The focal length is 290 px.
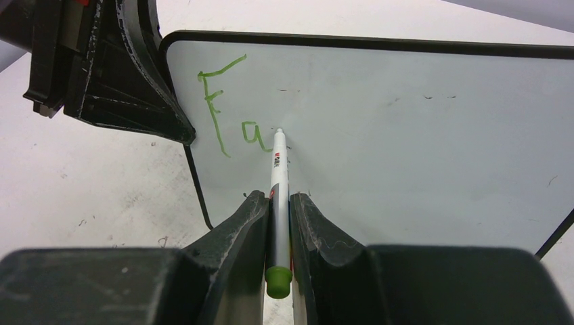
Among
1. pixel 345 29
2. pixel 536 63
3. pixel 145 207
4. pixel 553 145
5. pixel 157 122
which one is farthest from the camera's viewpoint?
pixel 345 29

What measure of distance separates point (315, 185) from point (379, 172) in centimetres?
5.1

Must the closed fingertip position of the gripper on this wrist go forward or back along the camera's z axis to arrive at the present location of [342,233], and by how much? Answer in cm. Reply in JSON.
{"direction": "back", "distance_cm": 6.0}

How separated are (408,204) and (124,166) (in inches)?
14.12

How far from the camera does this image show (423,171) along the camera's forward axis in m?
0.205

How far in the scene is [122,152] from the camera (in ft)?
1.346

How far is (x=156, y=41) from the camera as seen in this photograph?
19.9cm

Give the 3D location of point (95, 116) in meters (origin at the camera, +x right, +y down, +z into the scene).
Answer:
(-0.128, -0.031, 0.197)

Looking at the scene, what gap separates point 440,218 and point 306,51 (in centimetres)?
16.3

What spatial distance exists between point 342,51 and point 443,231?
168mm

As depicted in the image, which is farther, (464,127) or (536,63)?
(464,127)

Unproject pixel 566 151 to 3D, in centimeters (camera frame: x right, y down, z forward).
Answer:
(16.8, -0.6, 17.3)

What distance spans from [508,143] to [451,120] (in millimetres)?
38

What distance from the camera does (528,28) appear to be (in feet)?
1.450

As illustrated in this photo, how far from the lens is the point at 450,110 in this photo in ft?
0.569

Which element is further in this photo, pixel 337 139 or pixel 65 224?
pixel 65 224

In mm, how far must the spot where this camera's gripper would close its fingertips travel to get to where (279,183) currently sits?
11

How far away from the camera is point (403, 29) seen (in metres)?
0.467

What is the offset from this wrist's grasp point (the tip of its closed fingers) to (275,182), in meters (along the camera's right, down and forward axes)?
(-0.002, -0.007, 0.012)

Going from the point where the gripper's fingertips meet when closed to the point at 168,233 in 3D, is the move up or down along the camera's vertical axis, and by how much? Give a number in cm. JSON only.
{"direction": "down", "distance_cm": 6.6}

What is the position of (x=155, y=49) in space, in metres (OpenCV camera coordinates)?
(-0.088, -0.077, 0.199)

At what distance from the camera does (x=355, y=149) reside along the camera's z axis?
206mm

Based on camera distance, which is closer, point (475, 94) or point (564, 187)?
point (475, 94)

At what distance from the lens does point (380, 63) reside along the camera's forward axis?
16.6 cm

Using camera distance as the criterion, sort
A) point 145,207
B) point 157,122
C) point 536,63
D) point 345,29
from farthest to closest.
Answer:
point 345,29 > point 145,207 > point 157,122 > point 536,63

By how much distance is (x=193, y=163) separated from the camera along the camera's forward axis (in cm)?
25.5
